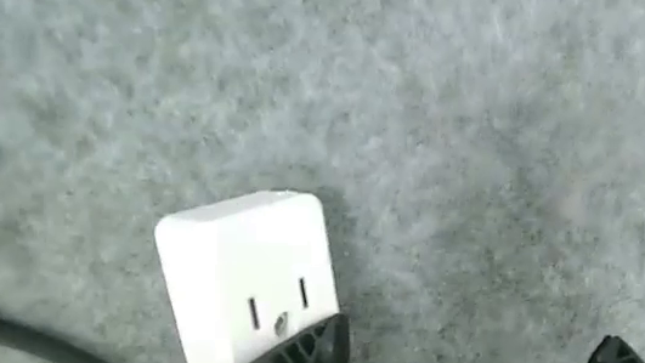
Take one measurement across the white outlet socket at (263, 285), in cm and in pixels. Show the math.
Physical size: about 3.4 cm
Edge pixels: (173, 309), (332, 268)
Size in pixels = sqrt((332 - 173)^2 + (309 - 268)^2) = 164 px
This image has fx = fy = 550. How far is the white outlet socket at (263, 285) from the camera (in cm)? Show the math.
Depth = focal length * physical size / size in pixels = 550 * 3.4 / 164 = 11.4 cm
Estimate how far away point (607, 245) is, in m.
0.16
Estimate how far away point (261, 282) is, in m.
0.11
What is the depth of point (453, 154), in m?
0.14
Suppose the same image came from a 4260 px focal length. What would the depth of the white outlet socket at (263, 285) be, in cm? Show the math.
Depth = focal length * physical size / size in pixels = 4260 * 3.4 / 164 = 88.3 cm
